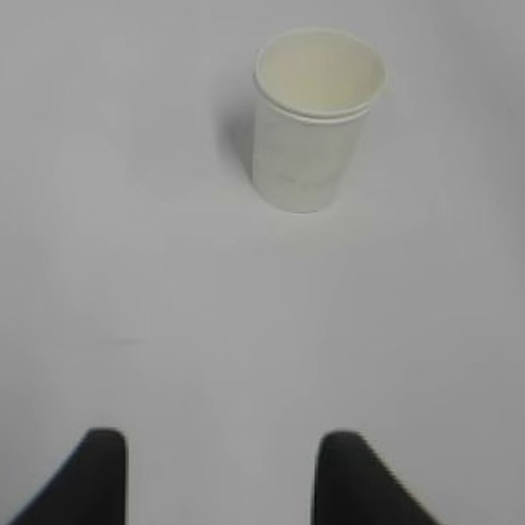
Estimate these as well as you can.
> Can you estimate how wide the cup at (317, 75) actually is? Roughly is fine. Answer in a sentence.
Edge to edge, the cup at (317, 75) spans 57 mm.
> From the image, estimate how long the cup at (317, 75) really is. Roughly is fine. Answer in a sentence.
The maximum extent of the cup at (317, 75) is roughly 101 mm.
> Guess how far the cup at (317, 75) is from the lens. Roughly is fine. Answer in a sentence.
The estimated depth of the cup at (317, 75) from the camera is 456 mm.
